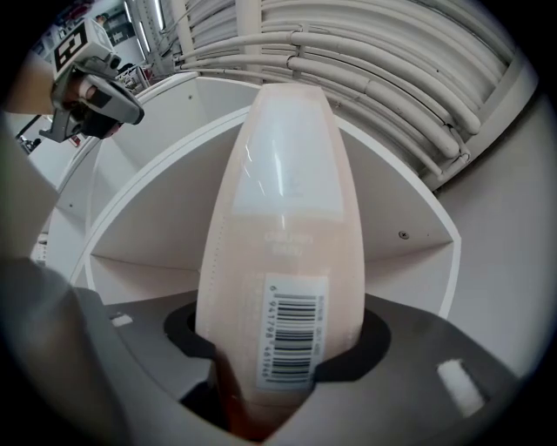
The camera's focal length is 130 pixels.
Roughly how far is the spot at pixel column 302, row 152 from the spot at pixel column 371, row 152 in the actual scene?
9.2 cm

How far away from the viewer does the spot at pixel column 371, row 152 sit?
11.2 cm

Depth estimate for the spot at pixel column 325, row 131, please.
9.2 cm

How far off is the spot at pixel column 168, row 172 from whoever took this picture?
9.3 cm

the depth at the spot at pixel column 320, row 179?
7.4 cm

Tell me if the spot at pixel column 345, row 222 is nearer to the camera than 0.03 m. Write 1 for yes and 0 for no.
0

